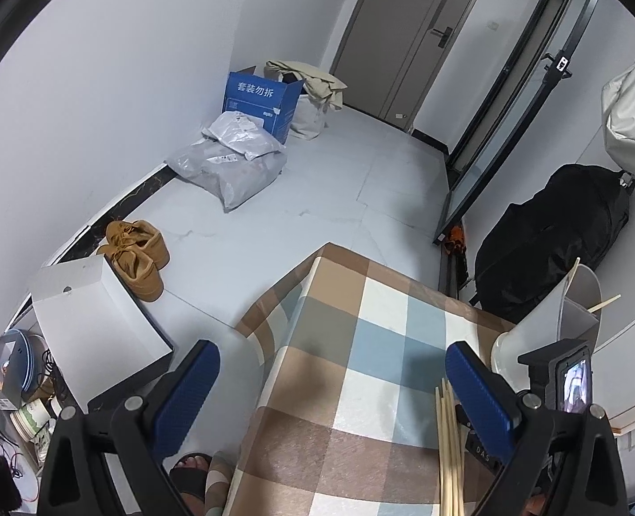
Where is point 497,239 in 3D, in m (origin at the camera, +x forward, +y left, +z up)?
(0.577, -0.449, 0.051)

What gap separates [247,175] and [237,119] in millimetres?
274

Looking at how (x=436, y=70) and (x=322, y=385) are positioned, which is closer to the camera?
(x=322, y=385)

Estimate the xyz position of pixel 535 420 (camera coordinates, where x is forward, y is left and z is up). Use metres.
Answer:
(0.047, -0.060, -0.044)

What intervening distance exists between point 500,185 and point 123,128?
51.66 inches

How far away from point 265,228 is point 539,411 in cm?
85.6

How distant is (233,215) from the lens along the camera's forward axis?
2.813 feet

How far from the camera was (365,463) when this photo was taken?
0.592 ft

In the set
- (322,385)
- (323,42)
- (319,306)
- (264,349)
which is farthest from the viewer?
(323,42)

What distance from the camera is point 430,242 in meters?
1.08

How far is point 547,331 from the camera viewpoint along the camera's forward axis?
0.20m

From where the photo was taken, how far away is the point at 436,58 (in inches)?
59.29

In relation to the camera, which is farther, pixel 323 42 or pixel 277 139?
pixel 323 42

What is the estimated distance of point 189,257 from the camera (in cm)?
70.7

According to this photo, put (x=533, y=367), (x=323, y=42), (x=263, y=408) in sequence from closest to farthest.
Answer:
(x=533, y=367)
(x=263, y=408)
(x=323, y=42)

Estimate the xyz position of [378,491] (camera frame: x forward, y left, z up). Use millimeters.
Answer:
(163, -49, -196)

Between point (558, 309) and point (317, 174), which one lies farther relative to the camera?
point (317, 174)

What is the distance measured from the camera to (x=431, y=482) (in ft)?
0.58

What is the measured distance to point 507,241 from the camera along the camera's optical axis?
0.53 m

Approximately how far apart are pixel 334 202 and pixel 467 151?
1.20 metres

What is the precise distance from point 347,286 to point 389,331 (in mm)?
68

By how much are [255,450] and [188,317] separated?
1.671 ft

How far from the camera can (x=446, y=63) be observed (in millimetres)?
1496
